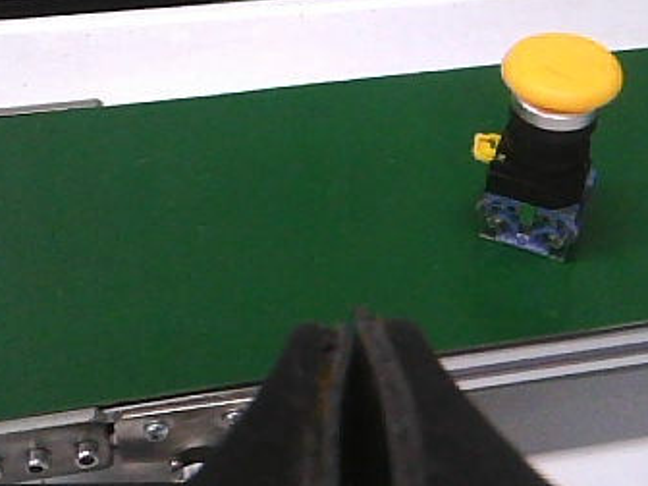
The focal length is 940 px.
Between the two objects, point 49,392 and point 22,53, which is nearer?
point 49,392

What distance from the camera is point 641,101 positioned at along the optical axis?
401 mm

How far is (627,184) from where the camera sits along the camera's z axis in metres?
0.366

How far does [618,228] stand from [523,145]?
0.065 meters

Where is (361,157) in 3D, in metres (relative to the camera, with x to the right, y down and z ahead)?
(0.015, -0.034, 0.378)

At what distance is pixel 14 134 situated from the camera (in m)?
0.387

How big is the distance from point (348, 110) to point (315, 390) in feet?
1.004

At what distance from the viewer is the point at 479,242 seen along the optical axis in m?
0.346

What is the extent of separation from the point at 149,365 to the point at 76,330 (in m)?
0.030

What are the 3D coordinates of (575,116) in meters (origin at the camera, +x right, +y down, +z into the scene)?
(0.079, -0.040, 0.294)

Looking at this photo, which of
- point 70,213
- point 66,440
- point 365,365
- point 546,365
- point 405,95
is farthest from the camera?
point 405,95

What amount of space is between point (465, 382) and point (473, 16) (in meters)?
0.307

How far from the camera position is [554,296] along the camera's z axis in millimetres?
329

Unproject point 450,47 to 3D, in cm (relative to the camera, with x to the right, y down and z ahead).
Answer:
(7.4, -11.4, 54.3)

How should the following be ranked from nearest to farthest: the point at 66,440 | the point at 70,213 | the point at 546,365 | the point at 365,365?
1. the point at 365,365
2. the point at 66,440
3. the point at 546,365
4. the point at 70,213

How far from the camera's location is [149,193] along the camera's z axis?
0.364 m

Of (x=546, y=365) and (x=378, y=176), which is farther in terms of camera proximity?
(x=378, y=176)

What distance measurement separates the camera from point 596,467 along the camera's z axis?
0.360 metres

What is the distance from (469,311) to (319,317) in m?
0.051

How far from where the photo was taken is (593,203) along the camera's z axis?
14.13 inches

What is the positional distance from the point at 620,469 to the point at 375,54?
0.276 m

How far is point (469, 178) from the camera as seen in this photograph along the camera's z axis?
369 mm

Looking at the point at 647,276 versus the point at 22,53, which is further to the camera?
the point at 22,53
